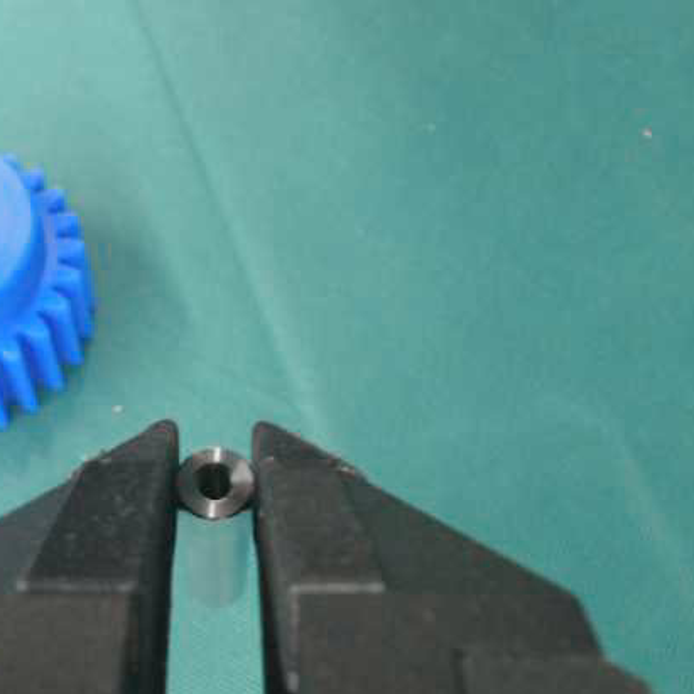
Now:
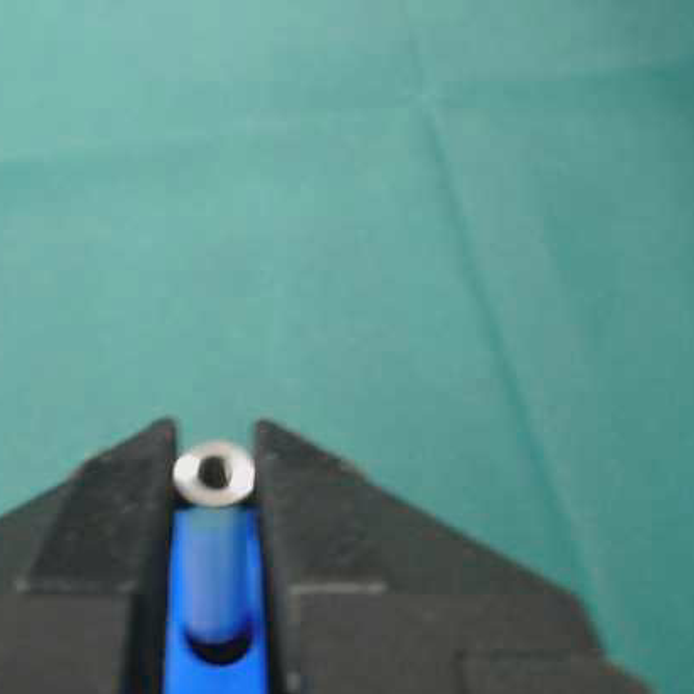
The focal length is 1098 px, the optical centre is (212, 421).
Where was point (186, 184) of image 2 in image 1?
out of view
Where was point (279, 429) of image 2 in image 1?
on the gripper
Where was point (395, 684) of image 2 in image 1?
on the gripper
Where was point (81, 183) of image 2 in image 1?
out of view
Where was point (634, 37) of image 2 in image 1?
out of view
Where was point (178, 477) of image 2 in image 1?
moved
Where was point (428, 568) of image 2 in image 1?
on the gripper
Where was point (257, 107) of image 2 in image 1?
out of view
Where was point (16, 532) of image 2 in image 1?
on the gripper
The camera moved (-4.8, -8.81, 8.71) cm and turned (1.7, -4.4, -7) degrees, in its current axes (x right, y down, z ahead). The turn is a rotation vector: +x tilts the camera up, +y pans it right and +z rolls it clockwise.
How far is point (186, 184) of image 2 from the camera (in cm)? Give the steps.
In image 1: out of view, so can't triangulate
Estimated depth ≈ 30.7 cm
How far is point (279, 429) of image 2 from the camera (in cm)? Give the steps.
In image 1: it moves with the camera, so can't triangulate
Estimated depth ≈ 14.6 cm
